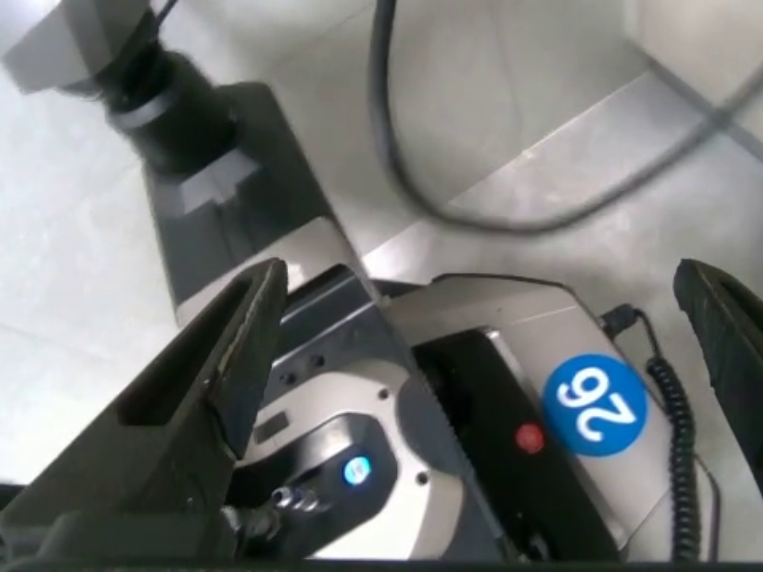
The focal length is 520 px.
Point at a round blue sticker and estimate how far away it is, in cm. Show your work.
Location: (595, 390)
Edge pixels: (542, 405), (646, 405)
Size in the image = 646 - 542 = 104 px
Real size ~ 13.2 cm
Depth = focal length * real size / size in the image = 520 * 13.2 / 104 = 66.0 cm
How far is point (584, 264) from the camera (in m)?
0.822
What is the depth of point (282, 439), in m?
0.498
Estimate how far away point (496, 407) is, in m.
0.693
